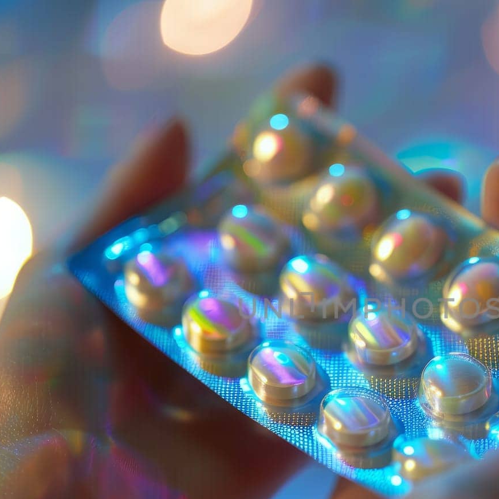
The pill at (342, 201) — how wide is it in reality? Roughly is fine.
1 cm

Please estimate how far the pill at (342, 201) lies from the blister pack at (354, 302). Roughly is fine.
2 cm

gripper aperture needed for the round white pill at (316, 288)? Roughly is fine.
1 cm

